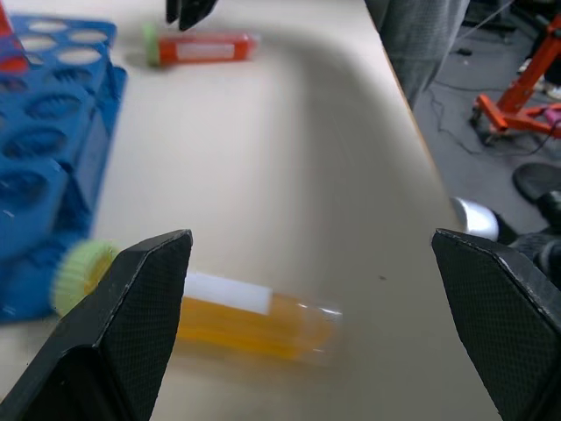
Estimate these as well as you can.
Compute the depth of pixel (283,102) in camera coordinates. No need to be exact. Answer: 31cm
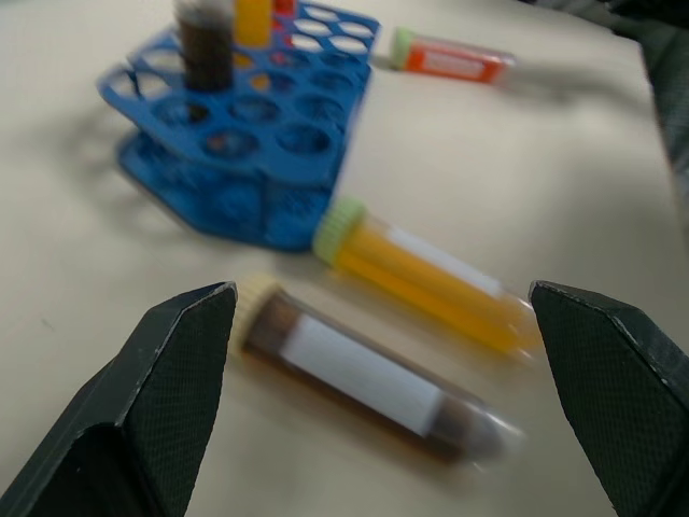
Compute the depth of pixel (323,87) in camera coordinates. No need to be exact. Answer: 26cm
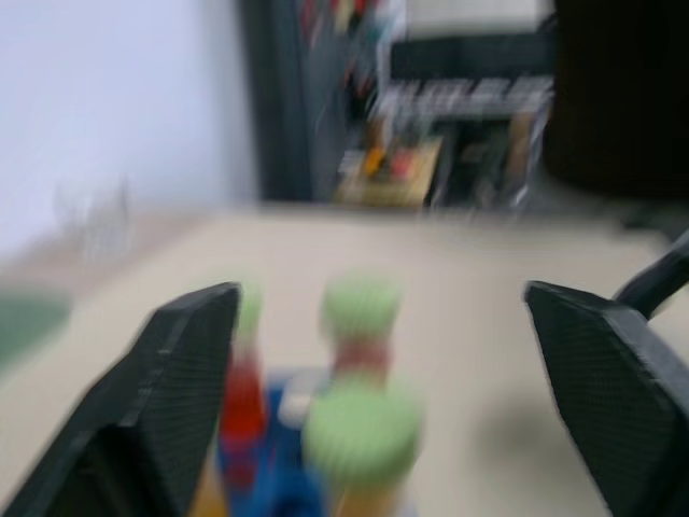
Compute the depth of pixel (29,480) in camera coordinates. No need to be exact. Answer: 5cm
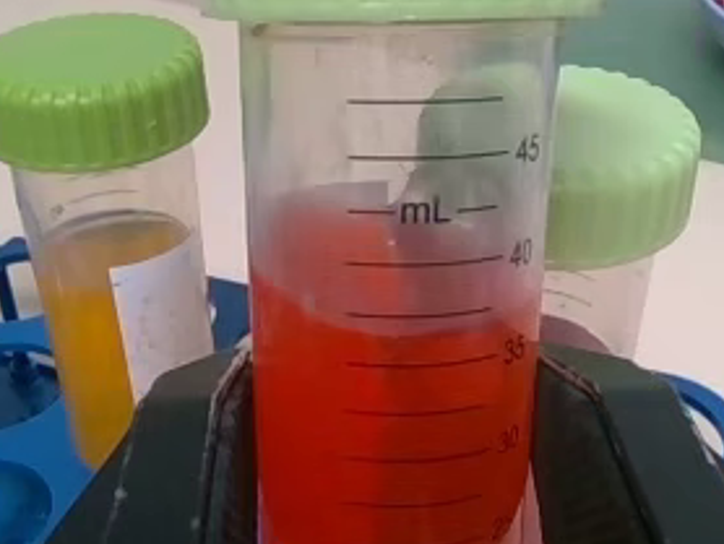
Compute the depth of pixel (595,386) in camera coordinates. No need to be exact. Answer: 9cm
